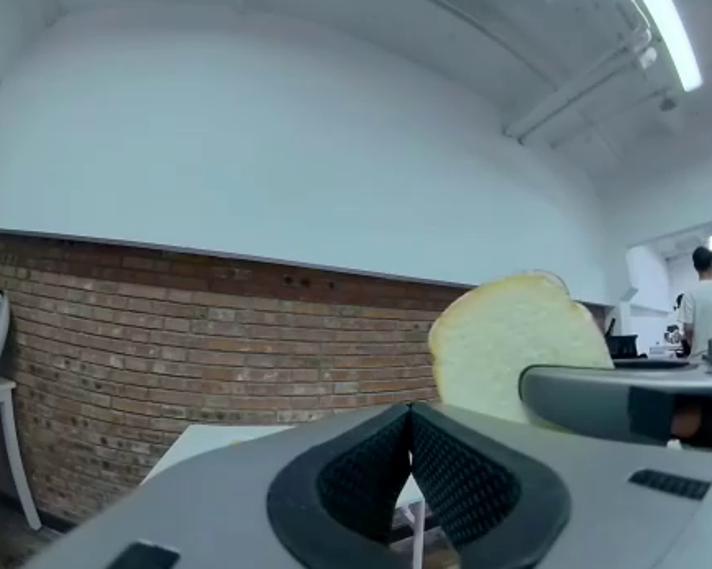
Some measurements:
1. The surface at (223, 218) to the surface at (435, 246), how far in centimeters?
Around 94.1 centimetres, point to point.
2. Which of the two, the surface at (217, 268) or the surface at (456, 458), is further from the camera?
The surface at (217, 268), I'd say.
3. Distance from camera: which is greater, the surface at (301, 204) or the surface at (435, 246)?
Probably the surface at (435, 246).
